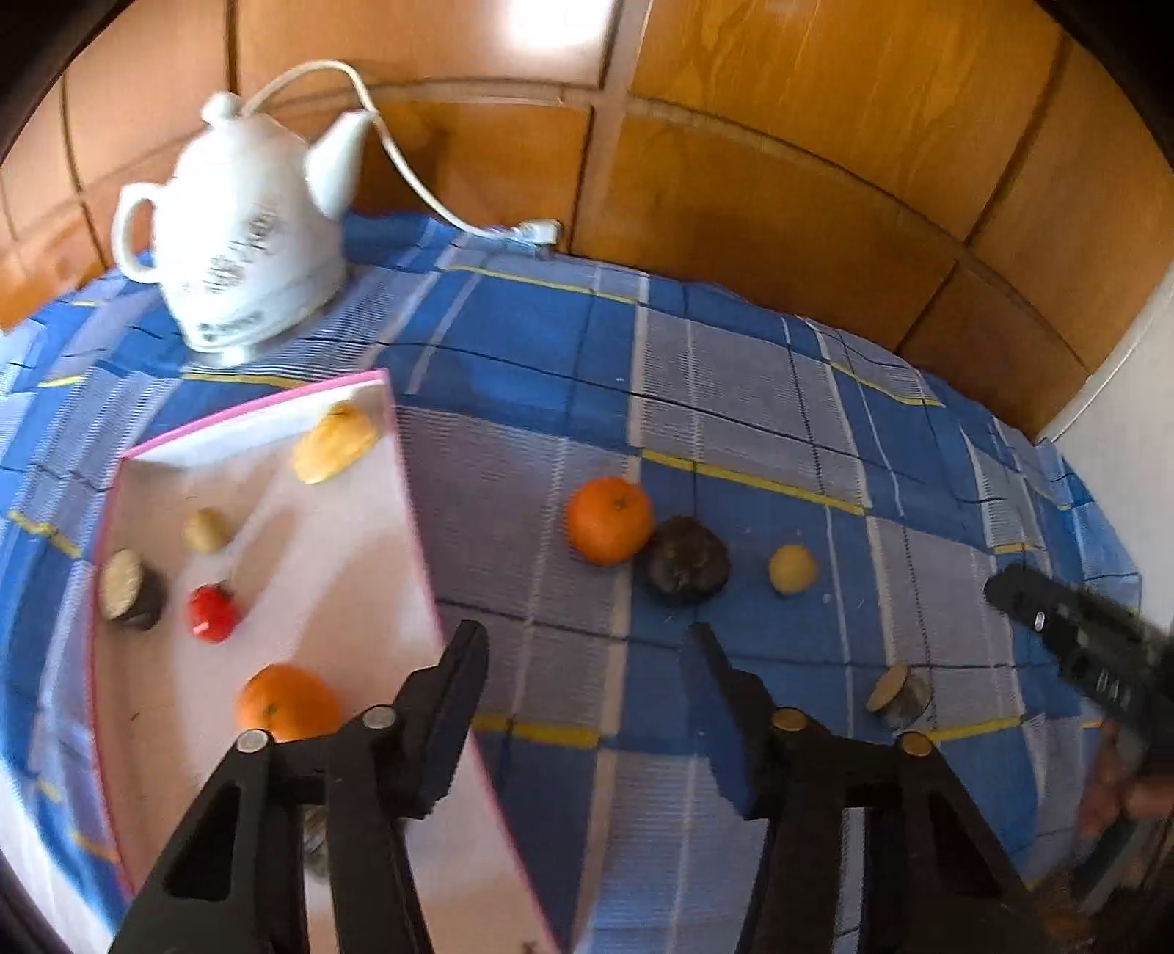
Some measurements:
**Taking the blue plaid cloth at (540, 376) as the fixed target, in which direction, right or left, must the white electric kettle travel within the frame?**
right

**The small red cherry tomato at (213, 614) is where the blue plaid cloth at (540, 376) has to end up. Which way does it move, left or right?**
left

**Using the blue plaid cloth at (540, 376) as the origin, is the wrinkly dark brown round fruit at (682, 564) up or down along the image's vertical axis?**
down

